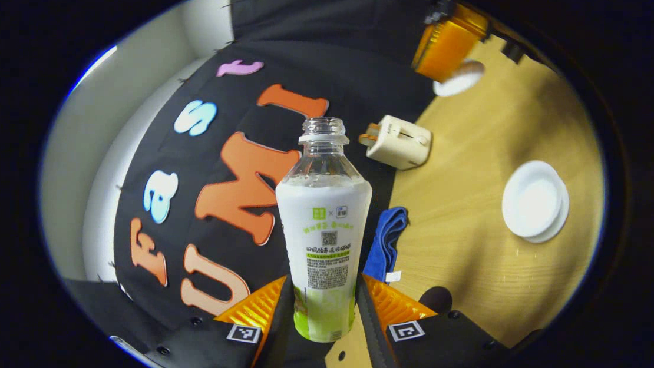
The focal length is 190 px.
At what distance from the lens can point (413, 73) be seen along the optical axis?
0.579 metres

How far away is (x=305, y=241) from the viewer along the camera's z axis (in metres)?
0.097

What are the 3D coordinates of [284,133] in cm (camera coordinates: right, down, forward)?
(-15.4, -21.3, 65.5)

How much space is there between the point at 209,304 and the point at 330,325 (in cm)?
62.8

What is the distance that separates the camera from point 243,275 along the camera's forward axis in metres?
0.484

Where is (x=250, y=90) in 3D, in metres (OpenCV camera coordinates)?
(-0.336, -0.485, 0.697)

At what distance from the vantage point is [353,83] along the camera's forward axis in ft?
2.066

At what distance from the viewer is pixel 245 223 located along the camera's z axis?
53.3 centimetres

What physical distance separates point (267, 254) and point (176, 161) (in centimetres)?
57.9

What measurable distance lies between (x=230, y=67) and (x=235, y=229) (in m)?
0.924

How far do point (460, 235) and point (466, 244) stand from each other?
0.029 m

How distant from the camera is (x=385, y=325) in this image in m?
0.068

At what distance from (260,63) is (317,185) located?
981mm

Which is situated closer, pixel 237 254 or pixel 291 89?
pixel 237 254

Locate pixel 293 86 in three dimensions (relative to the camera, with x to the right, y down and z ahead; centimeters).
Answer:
(-13.4, -47.0, 68.6)

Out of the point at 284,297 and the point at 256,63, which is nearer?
the point at 284,297

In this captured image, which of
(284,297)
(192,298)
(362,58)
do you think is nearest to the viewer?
(284,297)

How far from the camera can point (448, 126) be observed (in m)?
0.433

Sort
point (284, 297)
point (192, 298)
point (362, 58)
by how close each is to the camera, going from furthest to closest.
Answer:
point (362, 58), point (192, 298), point (284, 297)

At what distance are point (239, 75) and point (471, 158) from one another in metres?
0.992

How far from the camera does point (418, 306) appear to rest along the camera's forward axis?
81 mm

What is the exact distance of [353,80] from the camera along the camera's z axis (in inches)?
24.64
